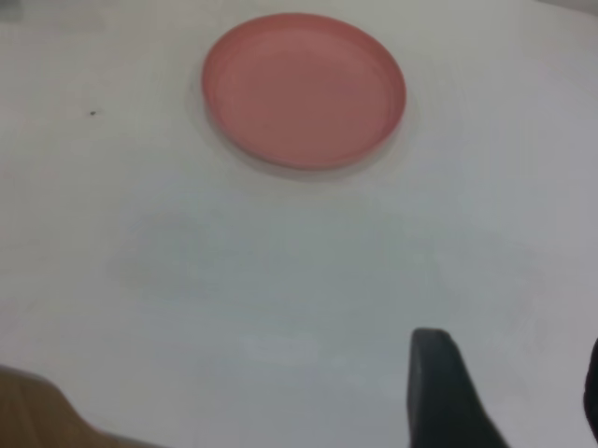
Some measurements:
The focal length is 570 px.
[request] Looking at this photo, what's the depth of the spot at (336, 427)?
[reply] Close to 41.0 centimetres.
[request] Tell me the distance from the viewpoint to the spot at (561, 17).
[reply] It's roughly 68.1 centimetres from the lens.
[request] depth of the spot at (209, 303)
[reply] Close to 45.1 centimetres.
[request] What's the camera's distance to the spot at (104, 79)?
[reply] 56.6 centimetres, roughly.
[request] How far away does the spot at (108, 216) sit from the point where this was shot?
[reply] Depth: 48.6 centimetres.
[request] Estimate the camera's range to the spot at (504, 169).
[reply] Approximately 55.0 centimetres.
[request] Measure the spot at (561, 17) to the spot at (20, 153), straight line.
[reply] approx 61.5 centimetres
